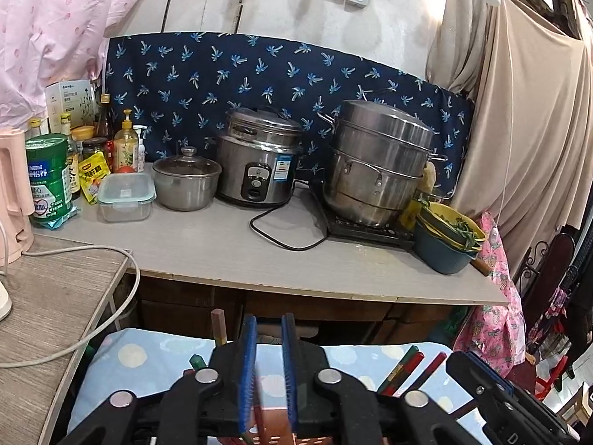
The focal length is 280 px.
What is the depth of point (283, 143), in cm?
72.5
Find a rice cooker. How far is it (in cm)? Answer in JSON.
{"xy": [259, 150], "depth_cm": 70.2}
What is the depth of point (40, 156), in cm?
42.7
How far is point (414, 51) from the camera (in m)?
0.860
